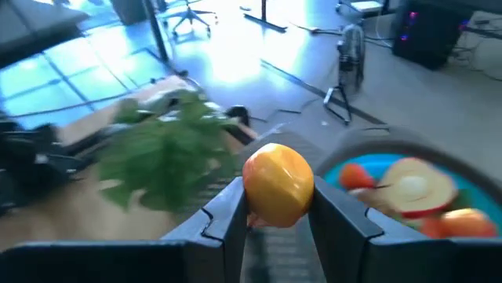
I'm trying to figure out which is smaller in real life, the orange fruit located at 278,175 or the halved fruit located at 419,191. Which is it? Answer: The orange fruit
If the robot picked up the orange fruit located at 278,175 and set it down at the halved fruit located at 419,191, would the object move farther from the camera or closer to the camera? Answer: Farther
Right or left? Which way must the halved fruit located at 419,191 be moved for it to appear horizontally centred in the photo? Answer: Left
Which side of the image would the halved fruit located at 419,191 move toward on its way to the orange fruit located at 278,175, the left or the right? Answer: Left
